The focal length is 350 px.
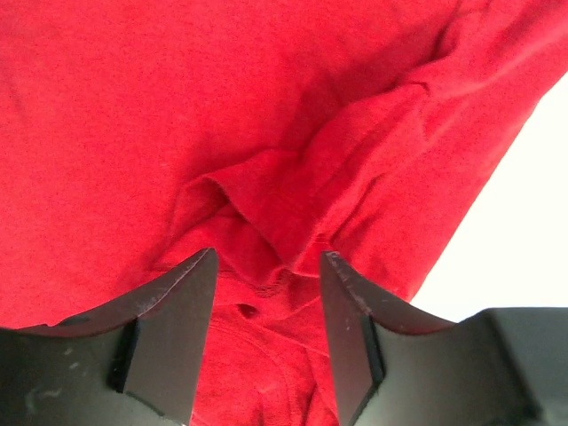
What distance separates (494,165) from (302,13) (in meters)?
0.145

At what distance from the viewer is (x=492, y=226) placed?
232 millimetres

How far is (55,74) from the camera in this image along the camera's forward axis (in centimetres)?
15.6

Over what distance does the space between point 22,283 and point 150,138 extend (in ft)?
0.344

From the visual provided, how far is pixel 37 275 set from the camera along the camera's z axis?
0.183 meters

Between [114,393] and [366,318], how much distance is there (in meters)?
0.053

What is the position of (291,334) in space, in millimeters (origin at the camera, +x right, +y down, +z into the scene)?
(6, 65, 195)

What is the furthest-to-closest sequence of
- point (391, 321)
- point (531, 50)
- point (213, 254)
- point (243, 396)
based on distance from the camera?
point (243, 396)
point (531, 50)
point (213, 254)
point (391, 321)

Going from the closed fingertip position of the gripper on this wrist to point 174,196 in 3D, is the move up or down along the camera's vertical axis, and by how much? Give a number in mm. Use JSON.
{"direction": "up", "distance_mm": 29}

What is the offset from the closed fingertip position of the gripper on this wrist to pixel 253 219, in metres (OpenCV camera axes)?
(-0.008, -0.016, 0.024)

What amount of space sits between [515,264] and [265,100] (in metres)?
0.211

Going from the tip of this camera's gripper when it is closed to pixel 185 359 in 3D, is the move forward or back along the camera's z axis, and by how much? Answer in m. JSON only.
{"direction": "back", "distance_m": 0.042}

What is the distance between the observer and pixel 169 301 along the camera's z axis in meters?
0.091

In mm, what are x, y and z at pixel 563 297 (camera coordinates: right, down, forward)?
(221, 62, 267)

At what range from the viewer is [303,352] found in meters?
0.229

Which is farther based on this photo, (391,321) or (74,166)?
(74,166)

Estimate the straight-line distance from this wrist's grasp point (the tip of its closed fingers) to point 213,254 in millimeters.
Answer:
24

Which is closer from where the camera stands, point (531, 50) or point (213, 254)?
point (213, 254)

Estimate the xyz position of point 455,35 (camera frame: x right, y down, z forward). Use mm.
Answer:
(89, -93, 174)

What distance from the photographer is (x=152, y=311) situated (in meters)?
0.082

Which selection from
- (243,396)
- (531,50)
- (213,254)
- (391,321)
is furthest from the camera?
(243,396)

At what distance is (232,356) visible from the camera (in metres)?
0.219

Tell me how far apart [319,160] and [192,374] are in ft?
0.358

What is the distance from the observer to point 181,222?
0.185 metres

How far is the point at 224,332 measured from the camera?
213 mm

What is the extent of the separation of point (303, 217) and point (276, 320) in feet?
0.214

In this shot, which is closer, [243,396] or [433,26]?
[433,26]
